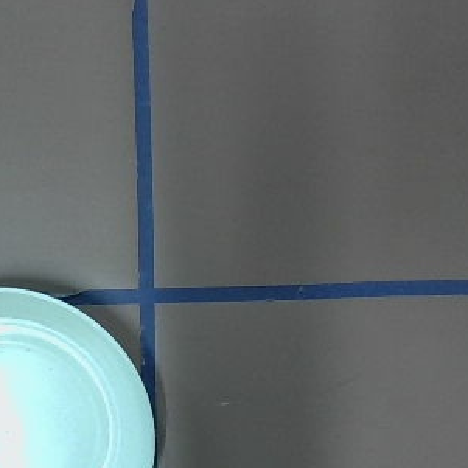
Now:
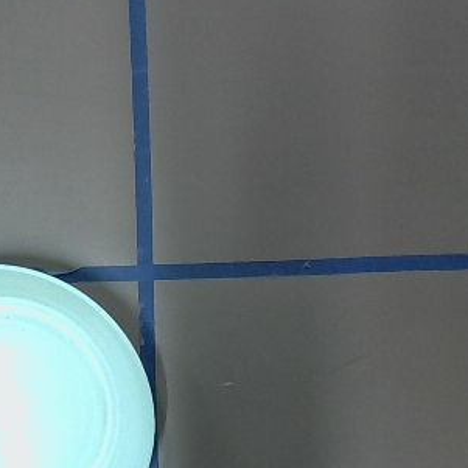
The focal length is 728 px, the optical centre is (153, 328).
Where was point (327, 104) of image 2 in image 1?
[321, 137]
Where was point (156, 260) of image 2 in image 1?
[157, 284]
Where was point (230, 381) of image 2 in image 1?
[228, 401]
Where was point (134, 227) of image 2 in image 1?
[136, 252]
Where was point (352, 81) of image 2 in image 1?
[344, 115]
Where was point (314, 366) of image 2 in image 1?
[309, 386]
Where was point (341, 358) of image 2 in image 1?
[334, 379]
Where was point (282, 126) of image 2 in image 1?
[278, 157]
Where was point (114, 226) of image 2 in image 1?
[117, 251]
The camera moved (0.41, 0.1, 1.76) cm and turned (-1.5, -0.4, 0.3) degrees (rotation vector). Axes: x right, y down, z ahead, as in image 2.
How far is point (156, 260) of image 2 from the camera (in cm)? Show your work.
Match in image 1: (157, 284)
Lens distortion: small
With the camera's turn undone = (157, 284) rotated by (1.5, 0.4, -0.3) degrees = (162, 265)
Shift in x = 162 - 156 = 6 px, too small to triangulate
Depth by eye: about 45.2 cm
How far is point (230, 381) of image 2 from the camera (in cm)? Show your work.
Match in image 1: (228, 401)
Lens distortion: small
With the camera's turn undone = (228, 401) rotated by (1.5, 0.4, -0.3) degrees = (233, 381)
Shift in x = 233 - 230 = 3 px, too small to triangulate
Depth by eye: about 46.4 cm
